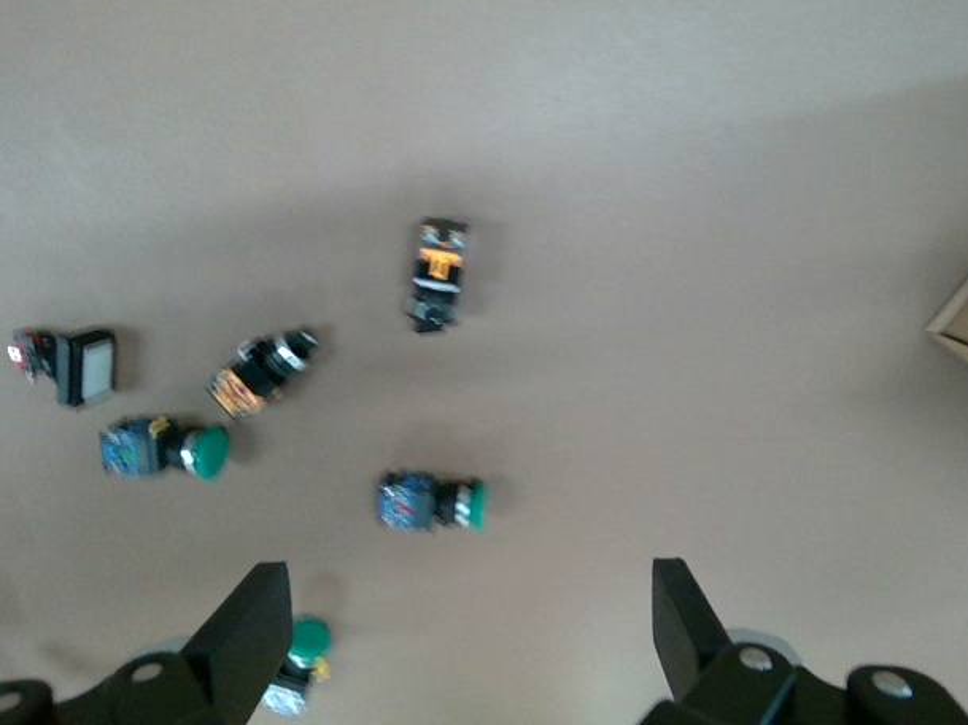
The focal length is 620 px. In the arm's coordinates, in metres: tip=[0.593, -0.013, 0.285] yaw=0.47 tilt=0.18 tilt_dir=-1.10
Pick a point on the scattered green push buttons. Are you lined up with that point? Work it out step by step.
Scattered green push buttons: at (429, 501)
Spot straight below the gripper: (492, 313)
Gap right in the picture: about -0.049 m
Gap up in the picture: about -0.136 m
Picture right, in the arm's axes = (cos(yaw), sin(yaw)) = (cos(0.47), sin(0.47)) = (0.892, 0.453)
Picture up, in the arm's axes = (-sin(yaw), cos(yaw)) = (-0.453, 0.892)
Move = gap right * picture right + gap up * picture up = -0.049 * (0.892, 0.453) + (-0.136) * (-0.453, 0.892) = (0.018, -0.144) m
New position = tip + move = (0.593, -0.013) + (0.018, -0.144) = (0.611, -0.157) m
Length of the move = sqrt(0.018^2 + (-0.144)^2) = 0.145 m
Lined up (within 0.02 m)? 0.145 >= 0.02, so no
